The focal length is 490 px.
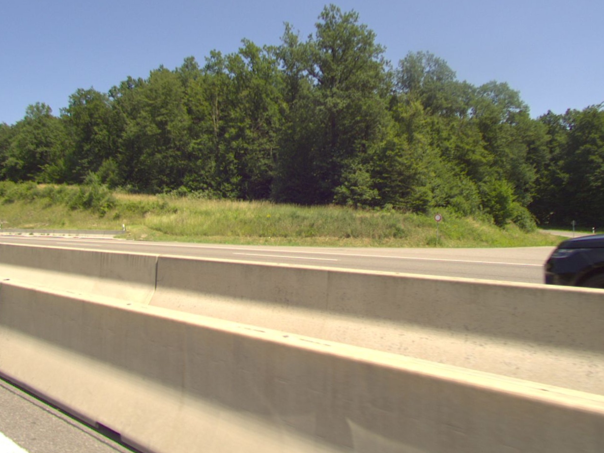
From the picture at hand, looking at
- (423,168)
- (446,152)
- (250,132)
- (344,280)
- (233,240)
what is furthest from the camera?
(250,132)

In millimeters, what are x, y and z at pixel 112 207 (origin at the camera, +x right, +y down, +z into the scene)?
(-23123, -2299, 58379)

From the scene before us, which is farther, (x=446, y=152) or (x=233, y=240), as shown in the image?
(x=446, y=152)

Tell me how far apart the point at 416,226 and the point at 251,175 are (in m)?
28.7

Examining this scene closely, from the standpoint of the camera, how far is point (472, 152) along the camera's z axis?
6042 centimetres

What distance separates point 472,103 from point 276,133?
29908 mm

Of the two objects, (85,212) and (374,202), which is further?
(85,212)

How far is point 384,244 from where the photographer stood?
39505 mm

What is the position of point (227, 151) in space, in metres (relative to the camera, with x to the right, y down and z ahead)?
(-9.80, -9.60, 63.72)

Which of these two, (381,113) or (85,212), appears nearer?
(381,113)

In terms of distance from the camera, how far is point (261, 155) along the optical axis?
227 ft

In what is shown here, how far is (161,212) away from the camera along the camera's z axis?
5015 centimetres

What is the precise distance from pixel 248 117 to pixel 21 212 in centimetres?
4100

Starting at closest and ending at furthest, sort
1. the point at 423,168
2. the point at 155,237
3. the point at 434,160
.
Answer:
the point at 155,237, the point at 423,168, the point at 434,160

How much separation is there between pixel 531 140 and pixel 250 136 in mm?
43061

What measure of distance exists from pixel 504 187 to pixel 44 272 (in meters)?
56.8

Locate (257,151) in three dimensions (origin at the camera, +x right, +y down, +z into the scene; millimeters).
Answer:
(-6074, -9972, 66292)

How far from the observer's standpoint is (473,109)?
237 feet

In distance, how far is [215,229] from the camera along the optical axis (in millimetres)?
42529

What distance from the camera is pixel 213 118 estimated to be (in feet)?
251

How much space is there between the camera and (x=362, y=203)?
48247 millimetres

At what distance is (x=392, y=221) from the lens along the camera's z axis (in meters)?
41.6

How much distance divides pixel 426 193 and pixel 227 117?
38.9 metres
